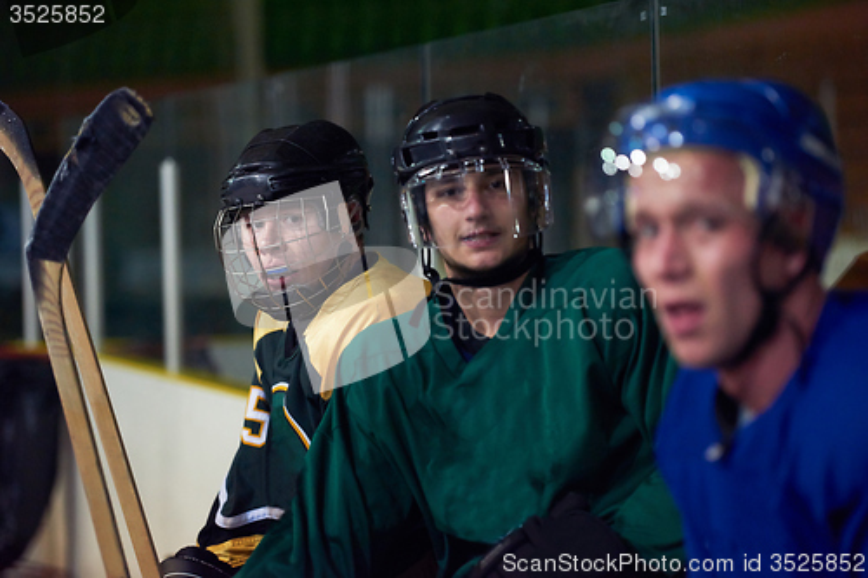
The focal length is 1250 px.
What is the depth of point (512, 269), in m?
1.797
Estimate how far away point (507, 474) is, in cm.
171.6
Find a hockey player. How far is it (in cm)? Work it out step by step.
Position in the image: (292, 315)
Opposite edges: (233, 571), (327, 124)
Span in the image = sqrt((327 - 233)**2 + (571 - 124)**2) = 457 px
Physical span ~ 76.8 cm
Depth = focal length * physical span / span in the image = 1250 * 76.8 / 457 = 210.1 cm
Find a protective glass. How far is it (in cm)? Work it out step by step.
Position in the image: (480, 193)
Opposite edges: (401, 207), (547, 191)
Span in the image = sqrt((547 - 401)**2 + (207 - 191)**2) = 147 px
Physical span ~ 21.4 cm
Depth = focal length * physical span / span in the image = 1250 * 21.4 / 147 = 182.0 cm
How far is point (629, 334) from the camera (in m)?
1.677
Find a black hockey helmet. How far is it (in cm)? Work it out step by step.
Position in the image: (283, 223)
Opposite edges: (249, 323), (323, 120)
Span in the image = sqrt((323 - 249)**2 + (323 - 120)**2) = 216 px
Physical span ~ 36.3 cm
Depth = focal length * physical span / span in the image = 1250 * 36.3 / 216 = 210.1 cm
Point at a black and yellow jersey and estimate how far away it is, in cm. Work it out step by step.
Position in the image: (295, 401)
Opposite edges: (212, 551), (379, 256)
Span in the image = sqrt((379 - 212)**2 + (551 - 256)**2) = 339 px
Physical span ~ 56.8 cm
Depth = focal length * physical span / span in the image = 1250 * 56.8 / 339 = 209.4 cm
